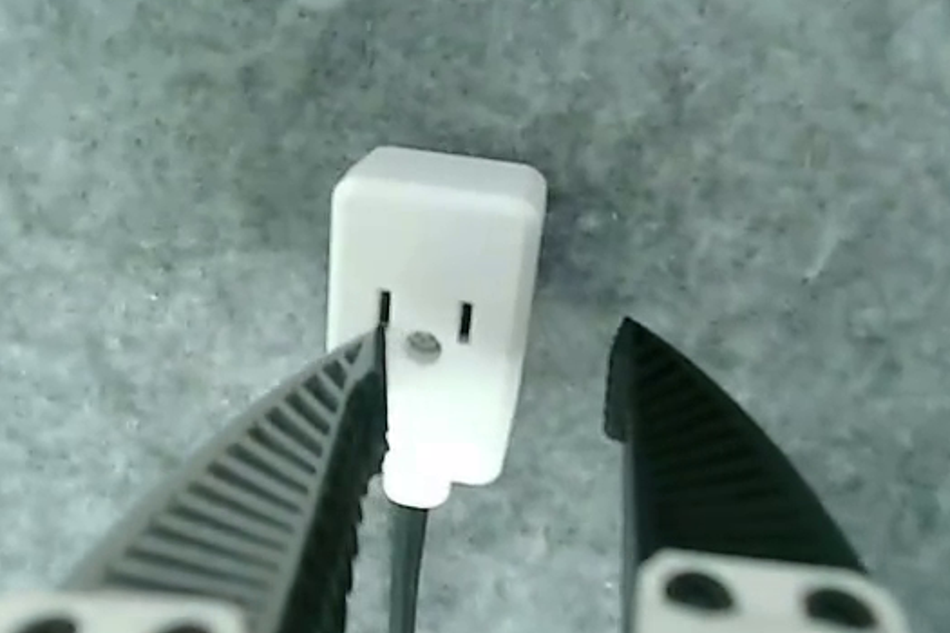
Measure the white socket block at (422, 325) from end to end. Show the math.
Physical size ~ 5.6 cm
Edge pixels: (399, 501), (445, 155)
Size in the image = sqrt((445 - 399)**2 + (501 - 155)**2) = 349 px
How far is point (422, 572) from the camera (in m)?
0.155
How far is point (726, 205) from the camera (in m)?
0.130
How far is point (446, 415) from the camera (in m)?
0.121
